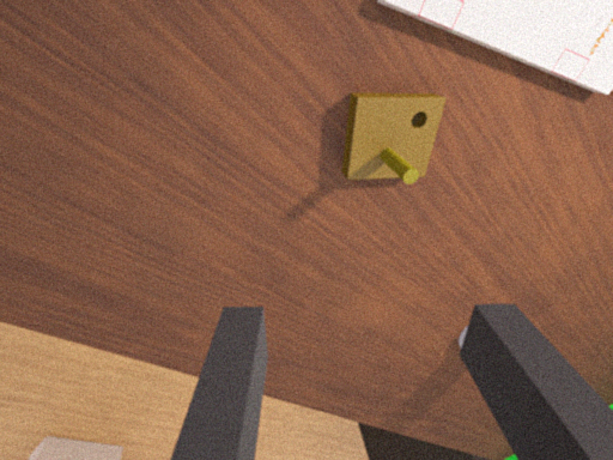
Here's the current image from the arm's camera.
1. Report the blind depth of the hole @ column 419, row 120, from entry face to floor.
About 1 cm.
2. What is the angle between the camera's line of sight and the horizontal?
About 54°.
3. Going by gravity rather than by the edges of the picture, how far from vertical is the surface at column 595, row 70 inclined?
About 90°.
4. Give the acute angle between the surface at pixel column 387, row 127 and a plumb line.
About 90°.
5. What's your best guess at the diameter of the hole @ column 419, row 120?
About 1 cm.
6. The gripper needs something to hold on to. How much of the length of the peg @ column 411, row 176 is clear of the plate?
About 4 cm.
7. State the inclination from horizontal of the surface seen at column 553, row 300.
About 0°.
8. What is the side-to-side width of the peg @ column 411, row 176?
About 1 cm.
